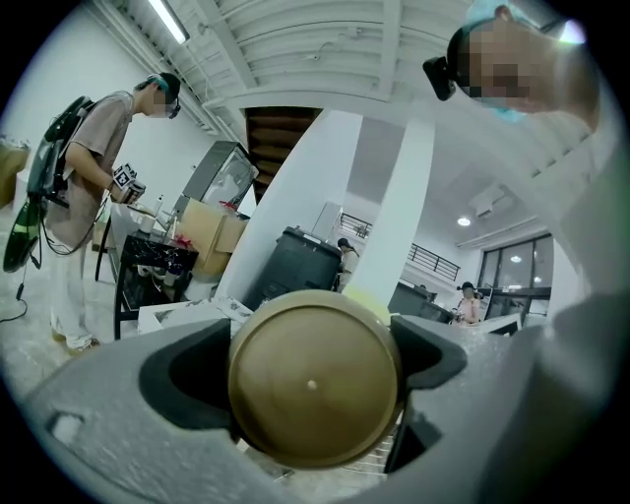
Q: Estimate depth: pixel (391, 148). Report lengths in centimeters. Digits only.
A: 283
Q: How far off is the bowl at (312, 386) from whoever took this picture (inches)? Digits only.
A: 3
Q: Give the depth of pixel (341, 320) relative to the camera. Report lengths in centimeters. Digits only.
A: 8
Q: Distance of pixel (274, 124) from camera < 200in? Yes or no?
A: Yes.
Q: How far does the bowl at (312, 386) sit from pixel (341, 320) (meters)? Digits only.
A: 0.04
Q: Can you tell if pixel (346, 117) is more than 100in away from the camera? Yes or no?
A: No.
